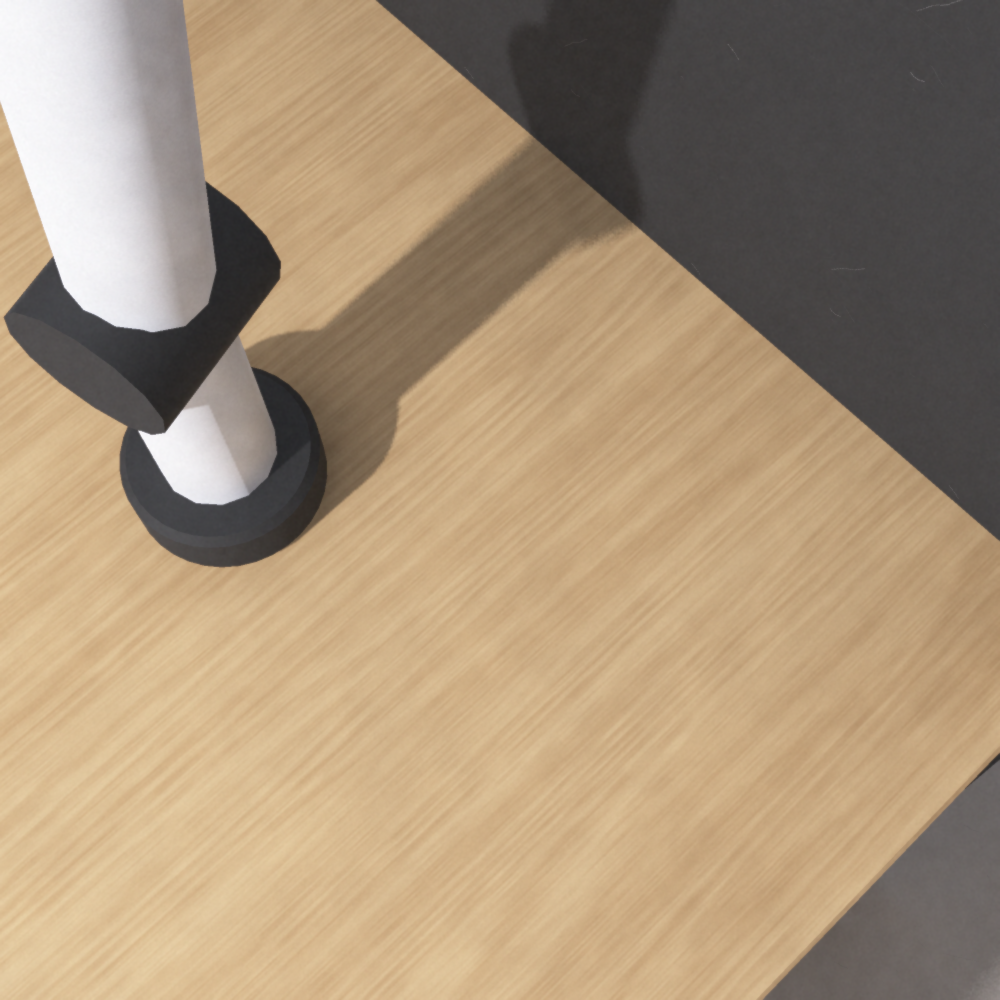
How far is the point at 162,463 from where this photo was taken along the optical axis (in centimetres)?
70.8

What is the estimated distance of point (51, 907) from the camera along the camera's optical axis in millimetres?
702

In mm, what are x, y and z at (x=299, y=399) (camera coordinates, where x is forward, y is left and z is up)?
(760, 98, 49)

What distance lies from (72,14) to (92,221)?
11.2 cm

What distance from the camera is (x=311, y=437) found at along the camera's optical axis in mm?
750

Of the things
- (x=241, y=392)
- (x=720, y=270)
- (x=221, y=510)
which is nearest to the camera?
(x=241, y=392)

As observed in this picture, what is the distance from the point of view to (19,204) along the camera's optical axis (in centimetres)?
84.7

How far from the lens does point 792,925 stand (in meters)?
0.691

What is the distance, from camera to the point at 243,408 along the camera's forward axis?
67.9cm

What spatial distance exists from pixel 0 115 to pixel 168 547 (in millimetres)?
290

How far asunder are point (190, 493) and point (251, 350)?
0.111 metres

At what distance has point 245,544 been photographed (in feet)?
2.416

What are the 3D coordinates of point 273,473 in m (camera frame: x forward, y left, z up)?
(0.743, 0.108, 0.013)

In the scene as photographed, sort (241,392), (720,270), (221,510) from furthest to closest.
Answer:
(720,270) → (221,510) → (241,392)

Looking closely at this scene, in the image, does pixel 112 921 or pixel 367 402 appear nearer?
pixel 112 921

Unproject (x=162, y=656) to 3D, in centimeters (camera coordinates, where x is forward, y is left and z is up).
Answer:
(74.6, 16.2, -7.5)

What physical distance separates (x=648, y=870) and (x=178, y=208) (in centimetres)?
36.9

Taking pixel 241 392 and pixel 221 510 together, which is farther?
pixel 221 510

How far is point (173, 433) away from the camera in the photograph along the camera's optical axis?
665mm

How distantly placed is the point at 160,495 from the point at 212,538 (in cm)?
3.4

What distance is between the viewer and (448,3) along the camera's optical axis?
82.4cm
